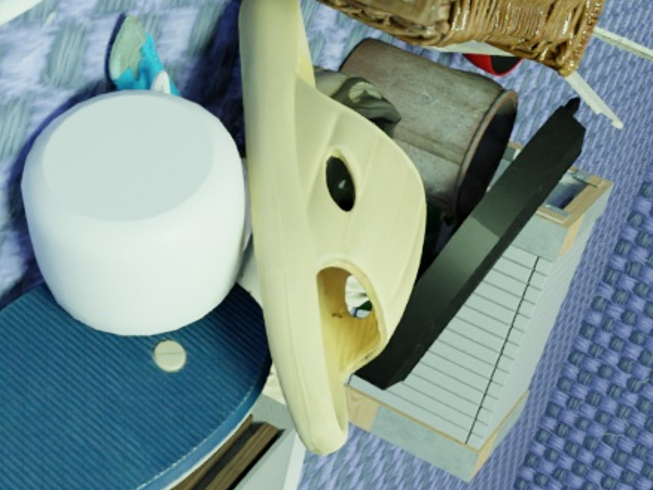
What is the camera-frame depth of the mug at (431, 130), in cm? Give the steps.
Edges: (340, 70), (505, 152)
Actual size across the line of sight ≈ 12.3 cm
Apparent size = √((505 − 340)² + (152 − 70)²) = 184 px
Focal length ≈ 1360 px
Distance from the camera = focal length × actual size / apparent size = 1360 × 12.3 / 184 = 90.9 cm
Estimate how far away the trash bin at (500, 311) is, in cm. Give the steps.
Edges: (354, 426), (608, 180)
Actual size across the line of sight ≈ 30.6 cm
Apparent size = √((608 − 354)² + (426 − 180)²) = 354 px
Distance from the camera = focal length × actual size / apparent size = 1360 × 30.6 / 354 = 117.6 cm
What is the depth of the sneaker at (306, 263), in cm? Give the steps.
Edges: (306, 49), (330, 453)
Actual size across the line of sight ≈ 22.6 cm
Apparent size = √((330 − 306)² + (453 − 49)²) = 405 px
Distance from the camera = focal length × actual size / apparent size = 1360 × 22.6 / 405 = 75.9 cm
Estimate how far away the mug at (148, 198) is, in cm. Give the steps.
Edges: (133, 91), (133, 336)
Actual size across the line of sight ≈ 10.7 cm
Apparent size = 336 − 91 = 245 px
Distance from the camera = focal length × actual size / apparent size = 1360 × 10.7 / 245 = 59.4 cm
